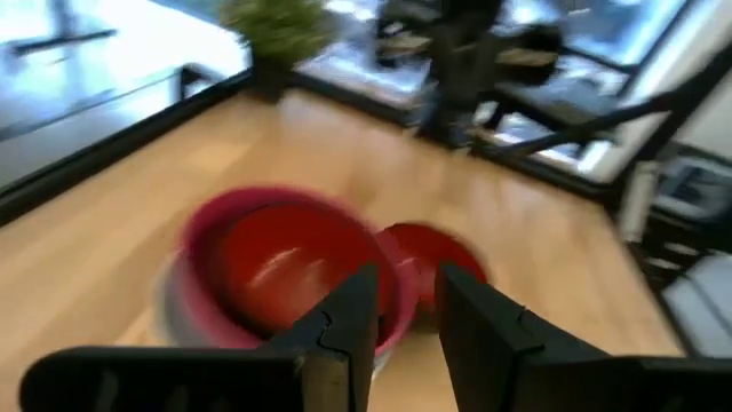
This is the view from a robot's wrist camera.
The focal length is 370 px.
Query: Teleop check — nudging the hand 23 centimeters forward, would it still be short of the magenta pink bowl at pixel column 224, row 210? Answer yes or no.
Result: No
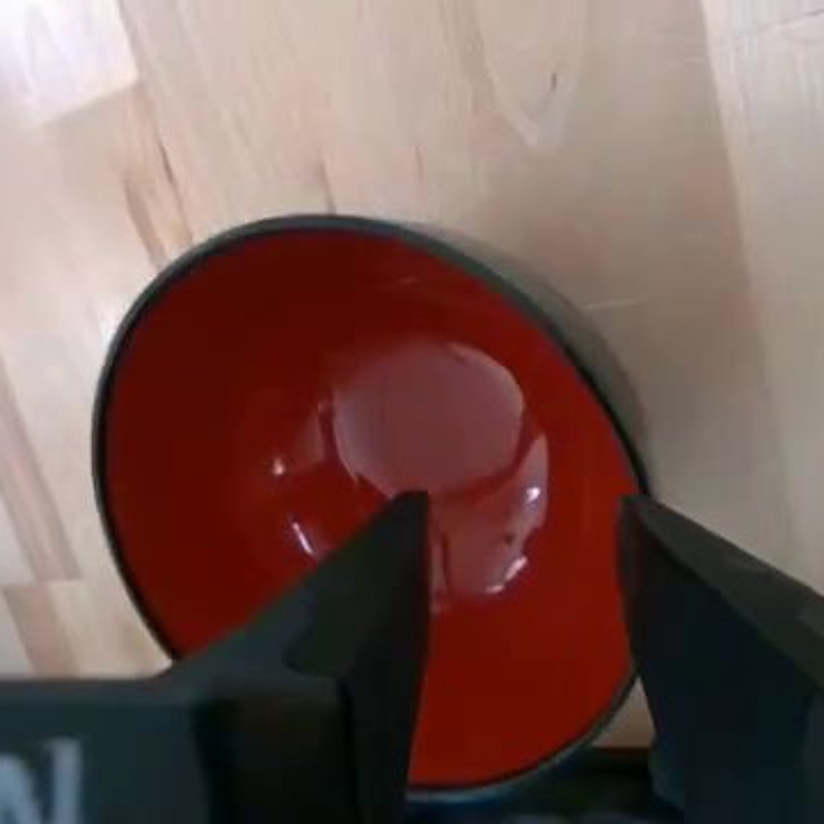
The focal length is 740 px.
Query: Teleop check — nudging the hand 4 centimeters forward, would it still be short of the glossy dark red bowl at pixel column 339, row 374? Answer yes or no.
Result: Yes
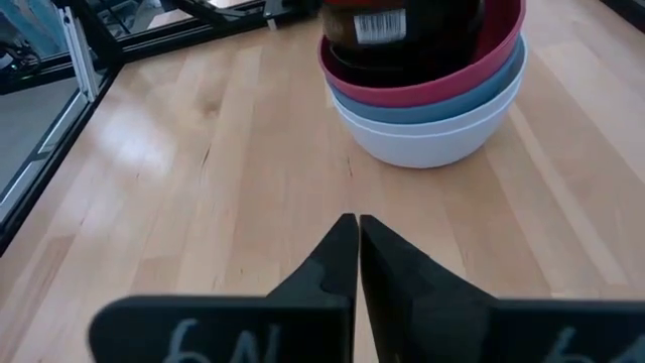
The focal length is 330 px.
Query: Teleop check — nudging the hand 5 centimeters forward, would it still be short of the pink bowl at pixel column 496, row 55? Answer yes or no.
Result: Yes
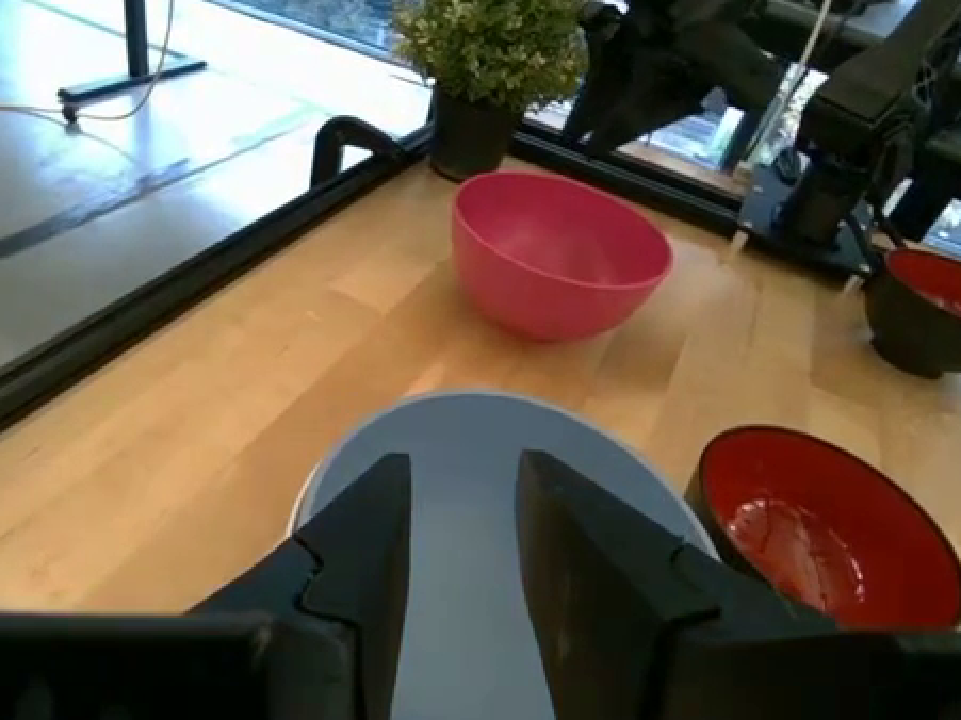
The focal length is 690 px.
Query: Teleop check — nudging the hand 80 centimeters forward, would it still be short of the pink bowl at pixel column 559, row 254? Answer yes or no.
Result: No
